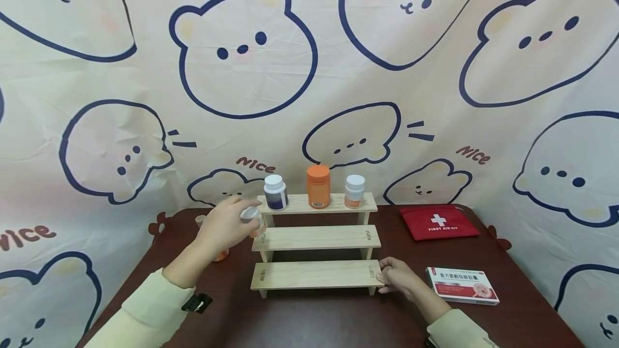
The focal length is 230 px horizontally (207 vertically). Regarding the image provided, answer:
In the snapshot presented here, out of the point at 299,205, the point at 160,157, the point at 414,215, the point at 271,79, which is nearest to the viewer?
the point at 271,79

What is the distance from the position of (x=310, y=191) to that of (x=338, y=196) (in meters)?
0.10

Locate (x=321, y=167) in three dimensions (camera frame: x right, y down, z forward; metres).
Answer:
(0.013, -0.016, 0.505)

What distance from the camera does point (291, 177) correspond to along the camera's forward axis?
674 mm

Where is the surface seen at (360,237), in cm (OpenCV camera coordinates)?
(10.7, 16.4, 53.9)

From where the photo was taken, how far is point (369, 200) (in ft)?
1.88

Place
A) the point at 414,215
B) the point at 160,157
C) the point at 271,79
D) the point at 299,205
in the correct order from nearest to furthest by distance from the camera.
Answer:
the point at 271,79, the point at 299,205, the point at 160,157, the point at 414,215

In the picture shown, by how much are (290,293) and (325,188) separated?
0.929 feet

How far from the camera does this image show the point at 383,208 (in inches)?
32.41

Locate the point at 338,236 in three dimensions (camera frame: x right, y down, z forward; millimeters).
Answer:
(54, 162, 538)

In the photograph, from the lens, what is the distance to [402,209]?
0.74 metres

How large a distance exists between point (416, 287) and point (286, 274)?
0.27 meters

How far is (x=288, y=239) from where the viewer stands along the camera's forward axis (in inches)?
20.77

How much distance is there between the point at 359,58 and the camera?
18.09 inches

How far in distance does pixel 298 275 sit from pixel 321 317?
104 mm

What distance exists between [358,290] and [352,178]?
29.3cm

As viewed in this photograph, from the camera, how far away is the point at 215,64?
0.46 m

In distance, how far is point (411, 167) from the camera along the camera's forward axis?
2.213ft

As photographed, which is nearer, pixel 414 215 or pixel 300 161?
pixel 300 161

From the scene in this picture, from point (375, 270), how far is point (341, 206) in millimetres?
179

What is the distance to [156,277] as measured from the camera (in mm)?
319

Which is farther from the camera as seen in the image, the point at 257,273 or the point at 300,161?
the point at 300,161

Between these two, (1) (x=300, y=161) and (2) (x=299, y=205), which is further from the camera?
(1) (x=300, y=161)
